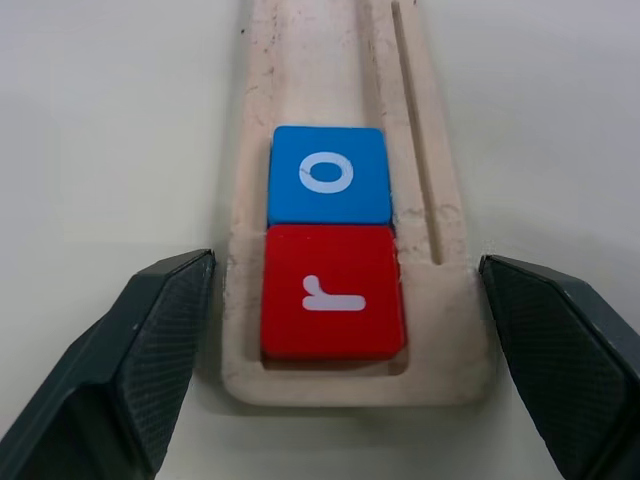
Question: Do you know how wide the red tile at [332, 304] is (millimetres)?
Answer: My estimate is 31mm.

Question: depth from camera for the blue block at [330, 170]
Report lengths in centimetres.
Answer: About 10.3cm from the camera.

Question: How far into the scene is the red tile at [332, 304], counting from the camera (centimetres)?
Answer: The camera is 8.6cm from the red tile at [332, 304].

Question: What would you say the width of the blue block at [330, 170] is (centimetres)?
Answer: It measures about 3.1cm.

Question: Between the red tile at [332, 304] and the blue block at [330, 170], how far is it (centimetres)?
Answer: About 3.6cm apart.

